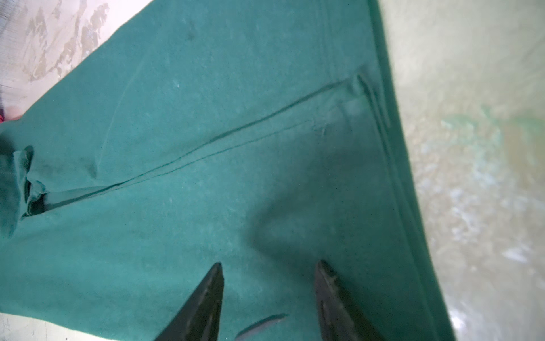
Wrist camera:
Q: Please report the distance between the lens and the green cloth at (206, 148). In mm, please.
A: Approximately 120 millimeters.
Q: What's the camera's distance to the surface at (339, 254) in mm?
A: Approximately 93 millimeters.
Q: Does the surface at (480, 235) lie beyond 30 millimeters of the camera? Answer yes or no.
A: Yes.
Q: What distance separates the surface at (167, 246) from the camera in mm?
A: Approximately 133 millimeters.
